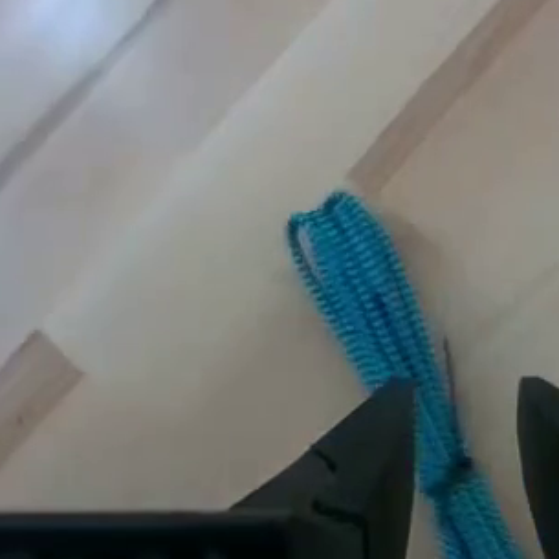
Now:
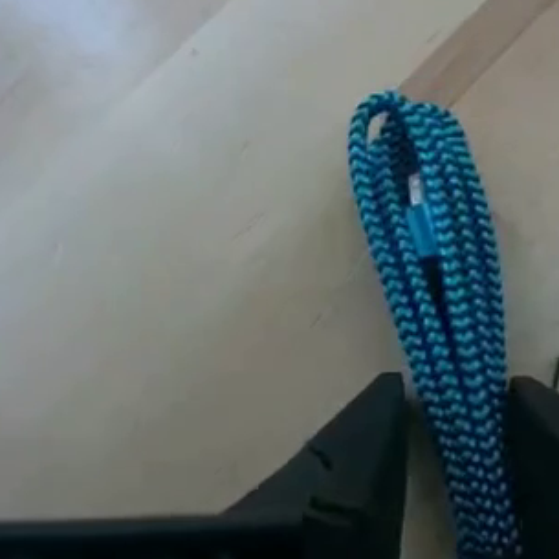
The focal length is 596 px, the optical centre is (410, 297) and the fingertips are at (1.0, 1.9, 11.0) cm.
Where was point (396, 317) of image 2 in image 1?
[346, 340]
